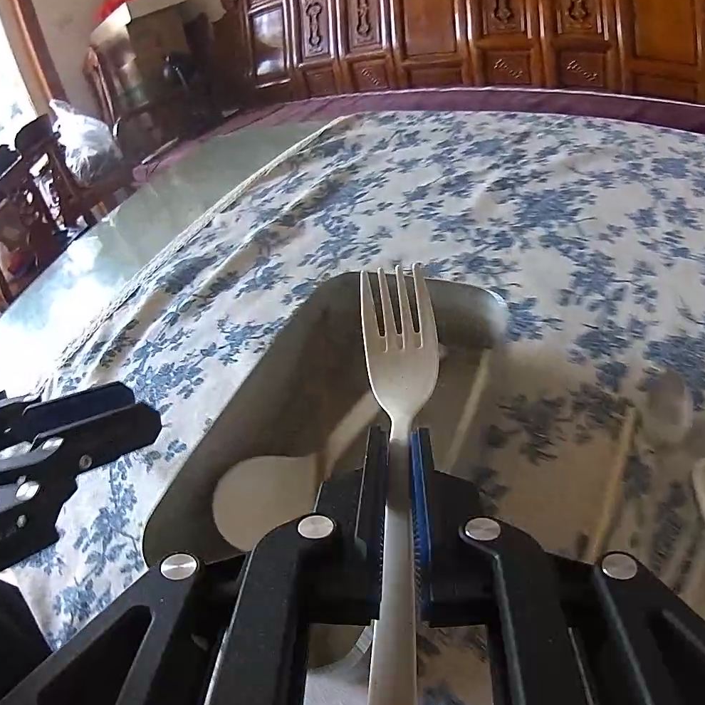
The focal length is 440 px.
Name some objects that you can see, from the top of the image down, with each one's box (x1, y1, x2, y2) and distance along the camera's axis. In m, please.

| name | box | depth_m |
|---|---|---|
| carved wooden chair | [83, 47, 221, 168] | 1.410 |
| white plastic bag | [50, 100, 122, 185] | 1.398 |
| gray metal tray | [142, 272, 508, 565] | 0.272 |
| metal spoon | [642, 369, 693, 446] | 0.211 |
| white plastic spoon | [212, 391, 380, 551] | 0.205 |
| wooden chopstick | [582, 406, 638, 563] | 0.175 |

